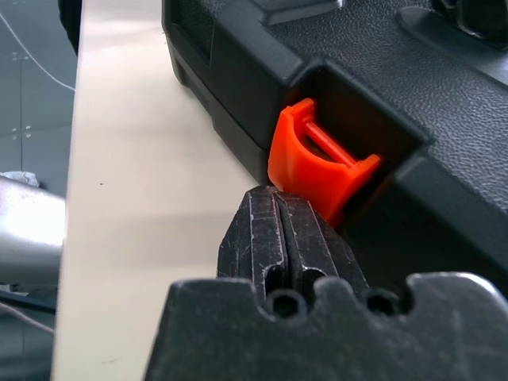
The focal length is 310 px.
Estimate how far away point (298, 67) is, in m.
0.088
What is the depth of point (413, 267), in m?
0.076
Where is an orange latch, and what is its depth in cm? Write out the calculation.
Pixel: (318, 163)
Edge pixels: (275, 130), (359, 189)
Apparent span = sqrt((359 - 275)^2 + (189 - 130)^2) = 103 px
Real span: about 2.9 cm
Depth = focal length * real span / apparent span = 310 * 2.9 / 103 = 8.7 cm
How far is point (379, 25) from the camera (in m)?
0.103
